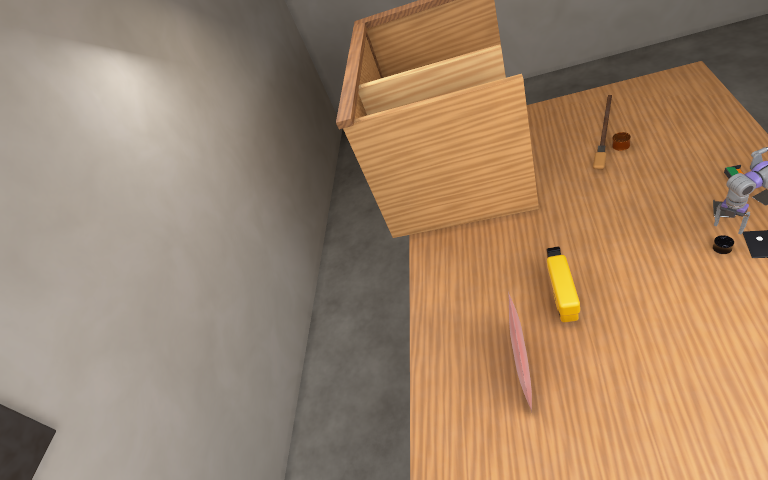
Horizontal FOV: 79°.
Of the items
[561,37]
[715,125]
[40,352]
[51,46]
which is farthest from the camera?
[561,37]

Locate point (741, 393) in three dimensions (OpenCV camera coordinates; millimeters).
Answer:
(1272, 546, 1666)

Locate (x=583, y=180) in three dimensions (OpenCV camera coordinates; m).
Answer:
(1.097, -0.327, 2.574)

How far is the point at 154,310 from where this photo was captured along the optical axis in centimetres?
206.5

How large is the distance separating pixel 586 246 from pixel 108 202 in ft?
7.095

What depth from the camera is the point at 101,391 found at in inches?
68.43

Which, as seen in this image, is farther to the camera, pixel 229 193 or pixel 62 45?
pixel 229 193

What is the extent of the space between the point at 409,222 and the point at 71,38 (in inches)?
69.12

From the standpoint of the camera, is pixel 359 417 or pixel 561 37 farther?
pixel 561 37

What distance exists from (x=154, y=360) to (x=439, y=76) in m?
1.860

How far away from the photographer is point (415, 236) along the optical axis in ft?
8.848

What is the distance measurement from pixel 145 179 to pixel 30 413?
1.074 m

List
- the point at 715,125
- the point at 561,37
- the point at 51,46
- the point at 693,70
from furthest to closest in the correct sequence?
the point at 561,37, the point at 693,70, the point at 715,125, the point at 51,46

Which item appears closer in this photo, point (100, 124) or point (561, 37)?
point (100, 124)

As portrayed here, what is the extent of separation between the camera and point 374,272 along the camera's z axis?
144.99 inches

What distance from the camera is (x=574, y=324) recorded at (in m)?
2.037

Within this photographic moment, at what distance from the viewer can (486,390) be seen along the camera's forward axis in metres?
1.966

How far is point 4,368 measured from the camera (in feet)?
4.706

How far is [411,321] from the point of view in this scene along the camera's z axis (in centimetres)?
231.6

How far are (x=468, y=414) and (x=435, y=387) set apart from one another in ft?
0.616

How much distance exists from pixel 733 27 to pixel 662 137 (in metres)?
2.735

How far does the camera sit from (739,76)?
384.3cm

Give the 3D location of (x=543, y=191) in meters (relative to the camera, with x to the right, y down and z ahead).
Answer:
(0.890, -0.271, 2.614)
